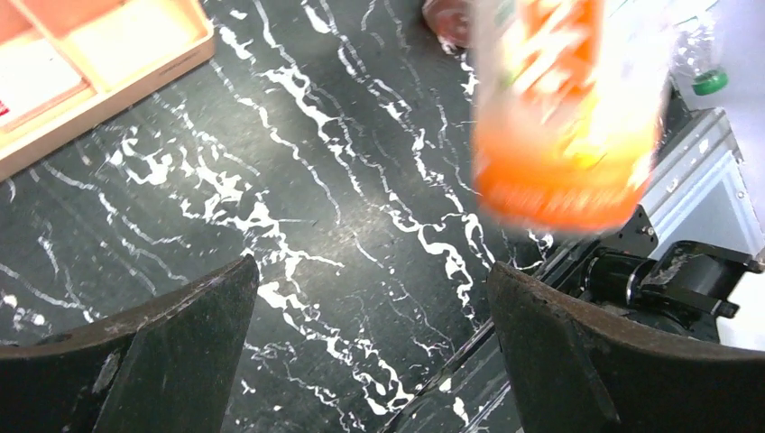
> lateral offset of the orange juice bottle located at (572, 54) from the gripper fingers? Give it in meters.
right by 0.063 m
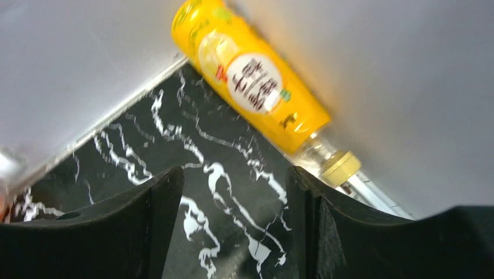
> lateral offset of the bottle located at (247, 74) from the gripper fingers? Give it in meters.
right by 0.010 m
